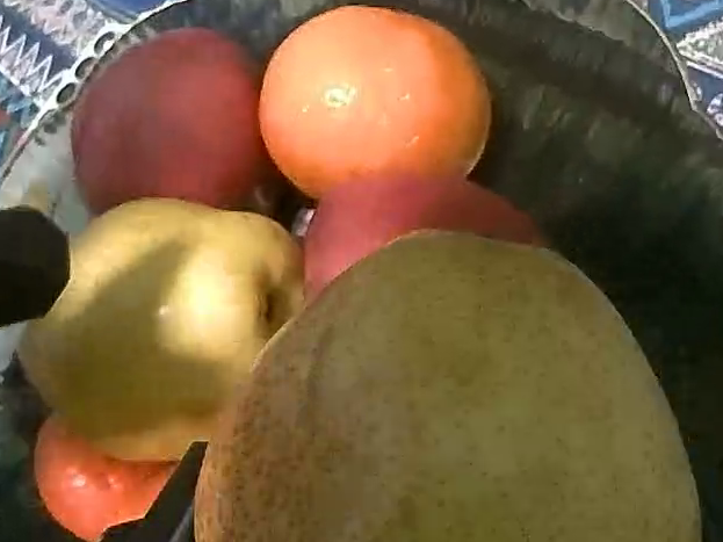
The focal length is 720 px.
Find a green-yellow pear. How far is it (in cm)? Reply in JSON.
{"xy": [174, 297], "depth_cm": 13.9}
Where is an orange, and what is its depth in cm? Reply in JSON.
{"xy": [368, 88], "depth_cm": 17.4}
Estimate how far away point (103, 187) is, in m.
0.182
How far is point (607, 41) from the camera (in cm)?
16.9
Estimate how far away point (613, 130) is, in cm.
17.2
